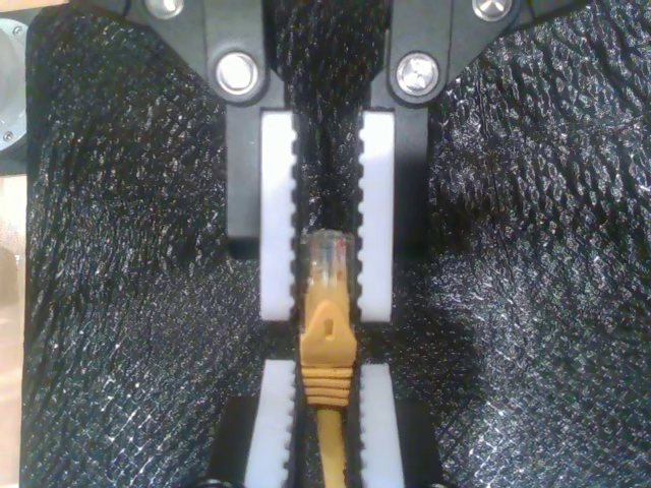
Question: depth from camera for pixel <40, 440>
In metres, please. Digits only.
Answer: 0.390

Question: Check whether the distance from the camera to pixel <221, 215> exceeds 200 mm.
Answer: yes

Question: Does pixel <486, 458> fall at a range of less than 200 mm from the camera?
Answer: no

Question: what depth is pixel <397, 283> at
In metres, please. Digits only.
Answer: 0.369

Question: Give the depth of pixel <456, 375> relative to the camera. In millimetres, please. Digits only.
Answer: 357

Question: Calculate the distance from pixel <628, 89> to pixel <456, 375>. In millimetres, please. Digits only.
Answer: 195

